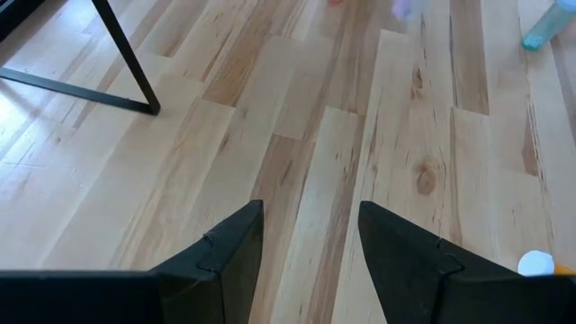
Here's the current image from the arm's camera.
In image terms, is the pale teal bottle @ (x=554, y=21) left of the end effector? (Y/N) N
In image terms, is the white cap @ (x=536, y=261) left of the end effector? (Y/N) N
Looking at this photo, what's the depth of the white cap @ (x=536, y=261)? Around 23 cm
Camera frame question: should the TCP go up or down to point at the white cap @ (x=536, y=261)? Down
Is moving up or moving down in the wrist cam view what aims the gripper at the pale teal bottle @ (x=554, y=21)? Up
Would the gripper still be short of the pale teal bottle @ (x=554, y=21) after advancing 10 cm in the direction it points? (Y/N) Y
